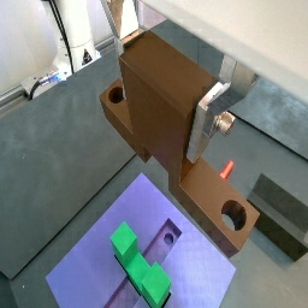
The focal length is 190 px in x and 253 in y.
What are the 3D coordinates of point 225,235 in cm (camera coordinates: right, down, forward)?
(6.3, 5.0, 15.6)

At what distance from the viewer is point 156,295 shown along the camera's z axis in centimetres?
25.2

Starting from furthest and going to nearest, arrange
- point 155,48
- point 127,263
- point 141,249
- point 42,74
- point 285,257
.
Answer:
point 42,74, point 285,257, point 141,249, point 127,263, point 155,48

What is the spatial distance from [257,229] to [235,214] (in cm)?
28.6

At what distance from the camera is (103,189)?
0.47m

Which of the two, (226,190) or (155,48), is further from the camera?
(226,190)

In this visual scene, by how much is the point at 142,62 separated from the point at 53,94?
1.093 ft

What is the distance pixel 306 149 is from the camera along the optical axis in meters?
0.50

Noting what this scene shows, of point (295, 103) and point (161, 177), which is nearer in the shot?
point (161, 177)

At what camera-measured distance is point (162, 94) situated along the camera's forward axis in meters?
0.12

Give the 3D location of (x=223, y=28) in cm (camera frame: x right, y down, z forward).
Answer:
(2.5, -3.3, 6.5)

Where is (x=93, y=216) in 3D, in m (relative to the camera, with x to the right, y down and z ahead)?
(-0.131, 0.104, 0.431)

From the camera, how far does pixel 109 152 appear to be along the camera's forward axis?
1.550 feet

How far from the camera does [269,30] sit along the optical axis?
5.6 centimetres

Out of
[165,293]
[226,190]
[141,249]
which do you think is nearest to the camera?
[226,190]

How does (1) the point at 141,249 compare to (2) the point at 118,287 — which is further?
(1) the point at 141,249

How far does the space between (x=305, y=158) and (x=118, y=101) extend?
53.1 centimetres

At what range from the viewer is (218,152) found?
1.724 ft

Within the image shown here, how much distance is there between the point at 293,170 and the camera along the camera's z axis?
49.0cm

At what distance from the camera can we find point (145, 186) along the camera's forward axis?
1.329 feet

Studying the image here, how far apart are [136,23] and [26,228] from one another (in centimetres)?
37.7

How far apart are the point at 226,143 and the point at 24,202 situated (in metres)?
0.51

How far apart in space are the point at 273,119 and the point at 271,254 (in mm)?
302
